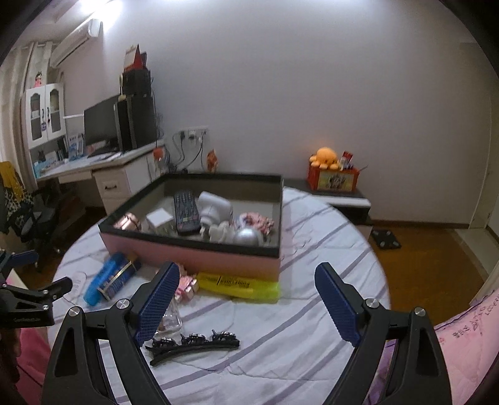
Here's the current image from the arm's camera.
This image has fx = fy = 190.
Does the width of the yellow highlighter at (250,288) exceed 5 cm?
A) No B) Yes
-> A)
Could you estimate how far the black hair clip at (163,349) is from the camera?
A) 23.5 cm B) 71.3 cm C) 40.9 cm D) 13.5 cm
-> D)
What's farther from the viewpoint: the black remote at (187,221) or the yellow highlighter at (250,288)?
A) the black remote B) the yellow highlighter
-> A)
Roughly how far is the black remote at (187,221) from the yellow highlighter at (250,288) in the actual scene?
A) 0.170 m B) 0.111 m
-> A)
